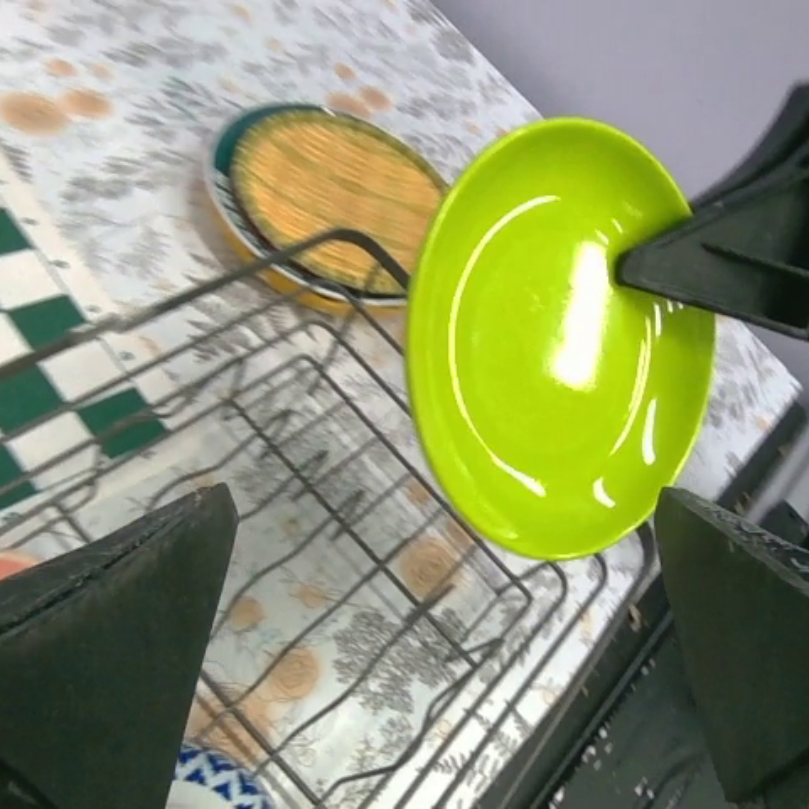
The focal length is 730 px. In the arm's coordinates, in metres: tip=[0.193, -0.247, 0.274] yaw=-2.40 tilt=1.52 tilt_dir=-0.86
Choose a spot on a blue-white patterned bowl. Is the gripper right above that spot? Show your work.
Blue-white patterned bowl: pixel (201, 779)
Spot straight below the gripper: (207, 750)
Offset right in the picture ≈ -0.010 m
Offset up in the picture ≈ -0.022 m
Picture right, in the arm's axes = (cos(yaw), sin(yaw)) = (cos(-2.40), sin(-2.40)) = (-0.737, -0.675)
Picture up, in the arm's axes = (-sin(yaw), cos(yaw)) = (0.675, -0.737)
Move = offset right × picture right + offset up × picture up = -0.010 × (-0.737, -0.675) + (-0.022) × (0.675, -0.737) = (-0.007, 0.023) m
New position = tip + move = (0.193, -0.247) + (-0.007, 0.023) = (0.186, -0.224) m
Length of the move = √((-0.007)² + 0.023²) = 0.024 m
Lined up (within 0.02 m)? 0.024 ≥ 0.02, so no
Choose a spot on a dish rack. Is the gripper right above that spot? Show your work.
Dish rack: pixel (380, 695)
Spot straight below the gripper: (207, 750)
Offset right in the picture ≈ 0.085 m
Offset up in the picture ≈ 0.035 m
Picture right, in the arm's axes = (cos(yaw), sin(yaw)) = (cos(-2.40), sin(-2.40)) = (-0.737, -0.675)
Picture up, in the arm's axes = (-sin(yaw), cos(yaw)) = (0.675, -0.737)
Move = offset right × picture right + offset up × picture up = 0.085 × (-0.737, -0.675) + 0.035 × (0.675, -0.737) = (-0.039, -0.083) m
New position = tip + move = (0.193, -0.247) + (-0.039, -0.083) = (0.154, -0.330) m
Length of the move = √((-0.039)² + (-0.083)²) = 0.092 m
Lined up (within 0.02 m)? 0.092 ≥ 0.02, so no
